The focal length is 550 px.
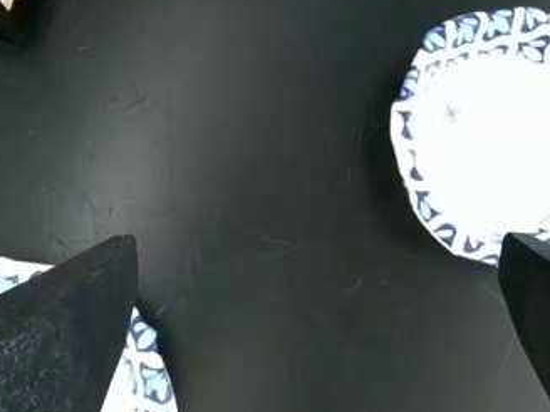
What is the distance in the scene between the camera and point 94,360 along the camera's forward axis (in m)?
0.087

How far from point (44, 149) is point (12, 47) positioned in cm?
7.5

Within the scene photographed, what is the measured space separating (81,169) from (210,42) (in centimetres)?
12.6

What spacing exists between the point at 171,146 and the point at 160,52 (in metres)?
0.068

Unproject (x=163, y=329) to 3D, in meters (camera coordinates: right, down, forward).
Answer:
(-0.072, 0.079, 0.360)

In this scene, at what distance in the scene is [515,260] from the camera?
0.105 m

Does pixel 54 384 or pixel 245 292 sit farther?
pixel 245 292

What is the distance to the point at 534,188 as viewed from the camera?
15.69 inches

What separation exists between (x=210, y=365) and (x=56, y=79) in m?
0.217

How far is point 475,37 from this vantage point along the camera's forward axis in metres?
0.376

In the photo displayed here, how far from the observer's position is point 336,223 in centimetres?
38.3

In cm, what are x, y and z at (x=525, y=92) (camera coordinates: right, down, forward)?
(18.7, -8.5, 40.1)

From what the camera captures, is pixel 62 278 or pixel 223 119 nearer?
pixel 62 278

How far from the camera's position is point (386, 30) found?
0.405m

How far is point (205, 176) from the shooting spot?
37.4cm

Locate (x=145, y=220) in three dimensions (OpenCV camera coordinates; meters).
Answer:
(-0.086, 0.009, 0.365)

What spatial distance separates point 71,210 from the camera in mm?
359

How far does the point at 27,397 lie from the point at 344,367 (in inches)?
12.84

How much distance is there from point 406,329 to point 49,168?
264 millimetres

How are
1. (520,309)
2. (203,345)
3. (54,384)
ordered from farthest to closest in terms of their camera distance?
(203,345) → (520,309) → (54,384)

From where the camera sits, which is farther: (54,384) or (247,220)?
(247,220)

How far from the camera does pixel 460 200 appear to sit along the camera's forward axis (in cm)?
39.1

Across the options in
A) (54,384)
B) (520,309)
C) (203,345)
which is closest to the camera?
(54,384)
